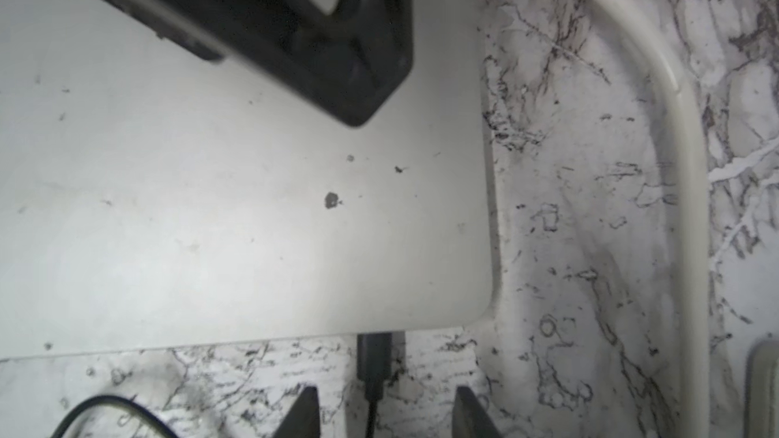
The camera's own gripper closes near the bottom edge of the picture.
<question>The flat silver laptop at 149,217 relative to the end effector axis, up/down, as seen from the wrist camera? A rough figure will do. Write numbers in words.</question>
<answer>Up: four centimetres.</answer>
<question>distance from camera to the flat silver laptop at 149,217? A rough figure will do. Write numbers in words.</question>
<answer>Ten centimetres.</answer>
<question>Am I to the right of the flat silver laptop at 149,217, meaning I should slide left? True or false?</question>
<answer>True.</answer>
